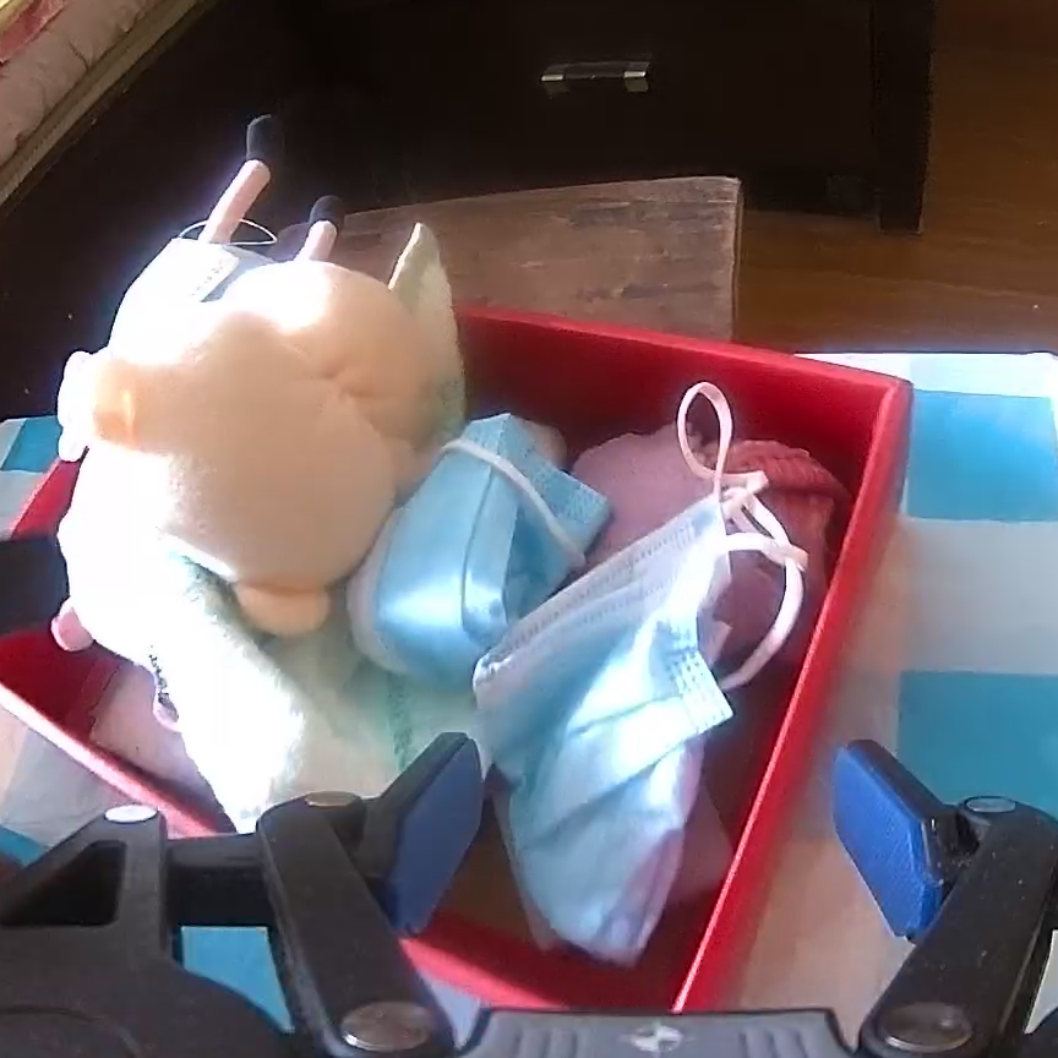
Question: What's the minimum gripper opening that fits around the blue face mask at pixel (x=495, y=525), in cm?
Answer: ~4cm.

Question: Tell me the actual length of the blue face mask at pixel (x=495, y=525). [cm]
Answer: ~7cm.

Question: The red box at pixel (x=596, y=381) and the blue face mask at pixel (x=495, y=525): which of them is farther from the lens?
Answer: The red box.

